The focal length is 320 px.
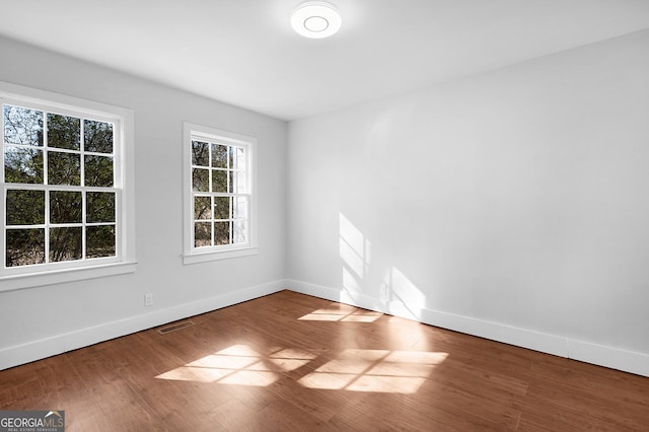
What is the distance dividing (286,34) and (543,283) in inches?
126

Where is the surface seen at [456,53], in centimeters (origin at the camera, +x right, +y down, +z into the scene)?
(121, -149, 293)

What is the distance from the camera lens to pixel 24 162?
2.85 meters

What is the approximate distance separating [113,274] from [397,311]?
3.20 meters

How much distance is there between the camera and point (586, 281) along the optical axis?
9.24 ft

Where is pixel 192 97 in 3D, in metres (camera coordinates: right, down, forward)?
(-1.63, -1.46, 3.94)

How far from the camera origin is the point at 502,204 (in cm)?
323

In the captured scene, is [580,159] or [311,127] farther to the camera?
[311,127]

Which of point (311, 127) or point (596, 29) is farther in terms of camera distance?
point (311, 127)

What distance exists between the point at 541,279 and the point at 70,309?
444 cm

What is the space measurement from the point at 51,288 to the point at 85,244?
48 cm

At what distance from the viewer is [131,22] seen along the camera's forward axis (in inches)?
95.9

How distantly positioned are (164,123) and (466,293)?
389 cm

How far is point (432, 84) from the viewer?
3.63 meters

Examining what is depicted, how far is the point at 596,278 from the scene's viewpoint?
2775 mm

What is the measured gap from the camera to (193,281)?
397 cm

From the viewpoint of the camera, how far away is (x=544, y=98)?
2.98 metres

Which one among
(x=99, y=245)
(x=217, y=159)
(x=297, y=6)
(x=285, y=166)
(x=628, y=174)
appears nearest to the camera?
(x=297, y=6)

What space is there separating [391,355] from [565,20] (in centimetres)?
306

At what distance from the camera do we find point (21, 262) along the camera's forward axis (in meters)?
2.81

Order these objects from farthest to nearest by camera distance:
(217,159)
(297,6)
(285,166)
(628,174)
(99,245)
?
(285,166)
(217,159)
(99,245)
(628,174)
(297,6)

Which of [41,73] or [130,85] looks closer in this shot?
[41,73]

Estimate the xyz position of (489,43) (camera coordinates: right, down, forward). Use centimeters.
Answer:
(142, -149, 275)
